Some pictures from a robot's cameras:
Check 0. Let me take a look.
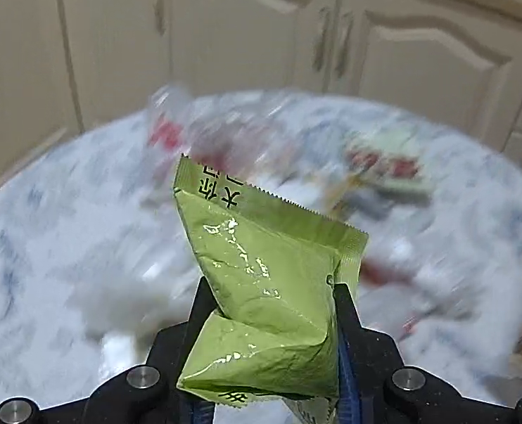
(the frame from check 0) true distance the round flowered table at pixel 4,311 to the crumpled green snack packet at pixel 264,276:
11.1 inches
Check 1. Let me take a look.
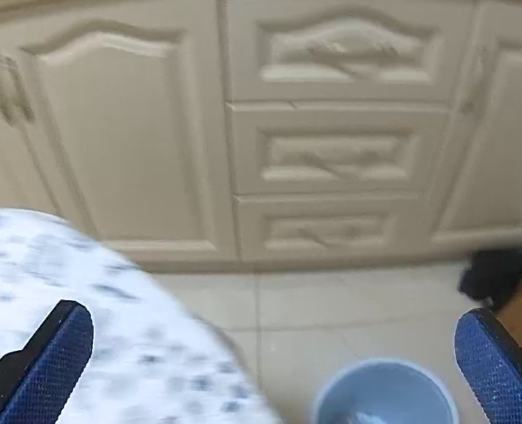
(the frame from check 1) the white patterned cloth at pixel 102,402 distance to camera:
10.3 inches
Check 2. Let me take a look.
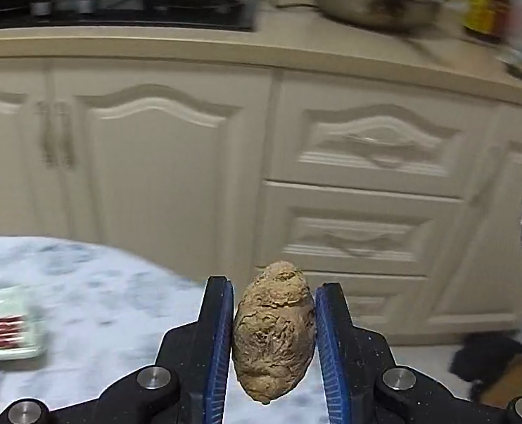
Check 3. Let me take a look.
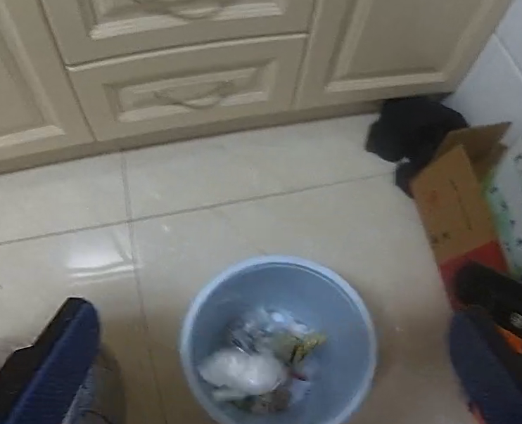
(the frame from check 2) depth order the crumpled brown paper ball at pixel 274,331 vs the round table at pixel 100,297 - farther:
The round table
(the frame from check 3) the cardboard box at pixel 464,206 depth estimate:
28.7 inches
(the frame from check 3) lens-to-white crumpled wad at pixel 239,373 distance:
26.9 inches
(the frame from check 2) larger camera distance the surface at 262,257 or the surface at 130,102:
The surface at 262,257
